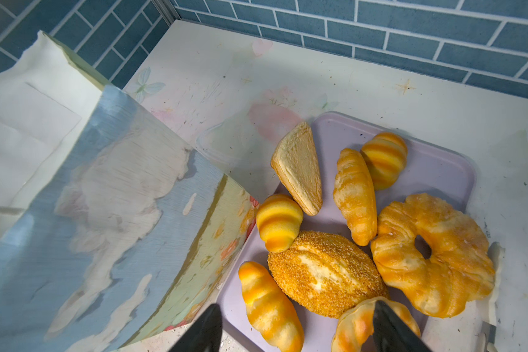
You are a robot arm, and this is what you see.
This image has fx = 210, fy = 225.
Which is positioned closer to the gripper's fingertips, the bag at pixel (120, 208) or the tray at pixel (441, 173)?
the bag
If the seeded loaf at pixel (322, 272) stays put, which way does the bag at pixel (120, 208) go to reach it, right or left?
right
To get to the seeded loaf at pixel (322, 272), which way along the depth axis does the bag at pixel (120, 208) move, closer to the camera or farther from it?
farther
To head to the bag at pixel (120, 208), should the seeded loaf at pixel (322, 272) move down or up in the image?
up
